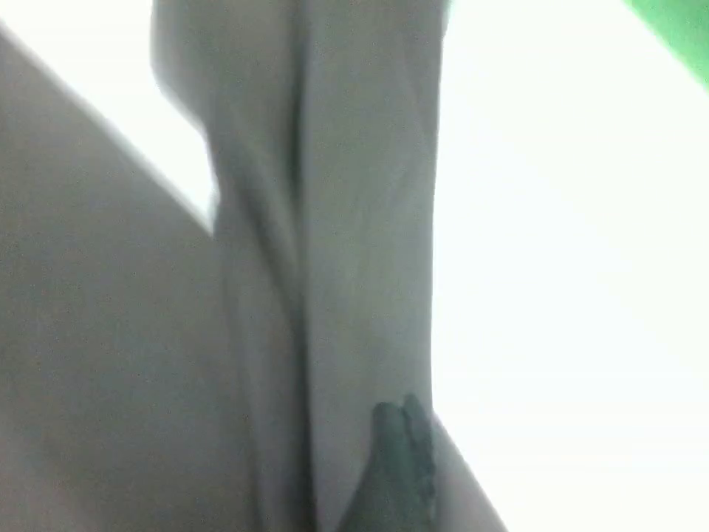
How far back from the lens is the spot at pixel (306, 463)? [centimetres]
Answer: 22.0 centimetres.
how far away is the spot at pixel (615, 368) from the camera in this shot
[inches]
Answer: 9.2 inches from the camera.
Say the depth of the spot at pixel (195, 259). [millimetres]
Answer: The depth is 235 millimetres.
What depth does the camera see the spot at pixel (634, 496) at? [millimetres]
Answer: It's roughly 222 millimetres from the lens.
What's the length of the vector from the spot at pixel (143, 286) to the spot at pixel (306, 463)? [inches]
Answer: ~3.3 inches
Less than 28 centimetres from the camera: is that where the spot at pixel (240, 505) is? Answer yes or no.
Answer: Yes.
